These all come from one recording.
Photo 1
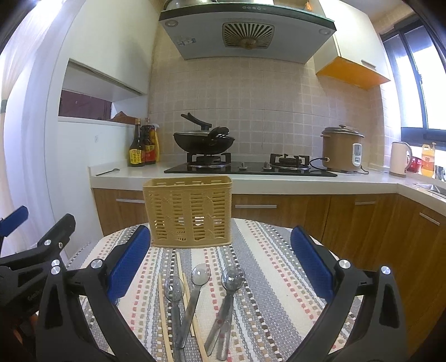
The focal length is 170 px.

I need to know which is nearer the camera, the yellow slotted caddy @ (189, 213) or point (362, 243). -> the yellow slotted caddy @ (189, 213)
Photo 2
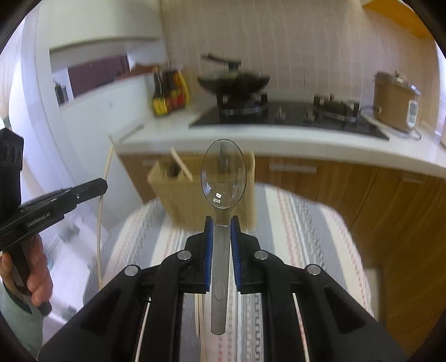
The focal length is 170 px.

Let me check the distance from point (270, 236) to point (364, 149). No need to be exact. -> 35 centimeters
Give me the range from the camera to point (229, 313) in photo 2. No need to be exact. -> 21 centimeters
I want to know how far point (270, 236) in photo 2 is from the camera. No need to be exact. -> 32 centimeters
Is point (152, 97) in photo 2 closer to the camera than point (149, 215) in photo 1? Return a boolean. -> false
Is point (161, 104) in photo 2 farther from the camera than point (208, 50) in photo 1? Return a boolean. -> false
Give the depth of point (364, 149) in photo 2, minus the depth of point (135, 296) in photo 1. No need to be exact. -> 14 centimeters
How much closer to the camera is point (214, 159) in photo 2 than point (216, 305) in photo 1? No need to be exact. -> 7 centimeters
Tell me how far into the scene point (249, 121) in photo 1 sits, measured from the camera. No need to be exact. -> 107 centimeters
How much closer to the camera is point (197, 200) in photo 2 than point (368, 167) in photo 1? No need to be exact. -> 76 centimeters
